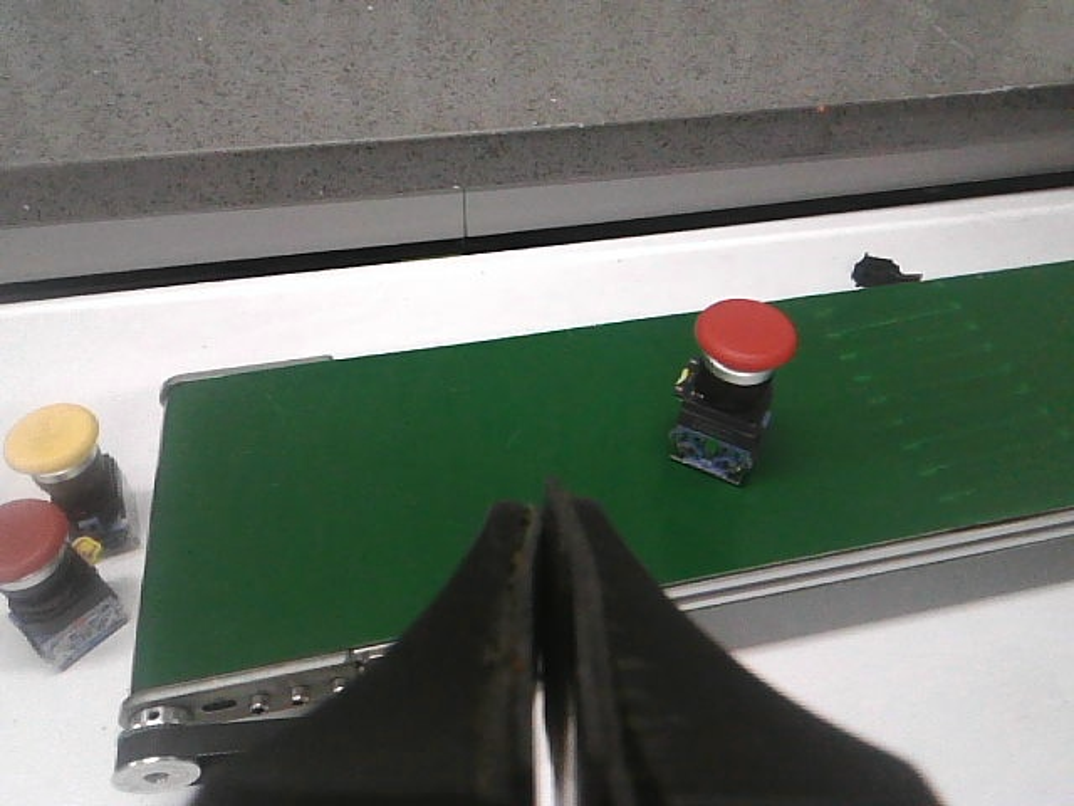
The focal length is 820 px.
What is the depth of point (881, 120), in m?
0.551
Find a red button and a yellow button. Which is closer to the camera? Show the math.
Red button: at (744, 334), depth ≈ 31.9 cm
Yellow button: at (54, 437), depth ≈ 35.7 cm
Compare the depths: 31.9 < 35.7
Closer to the camera: red button
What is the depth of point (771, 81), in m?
0.553
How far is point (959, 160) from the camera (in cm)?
60.6
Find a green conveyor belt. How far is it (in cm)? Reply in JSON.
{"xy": [326, 491], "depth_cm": 34.7}
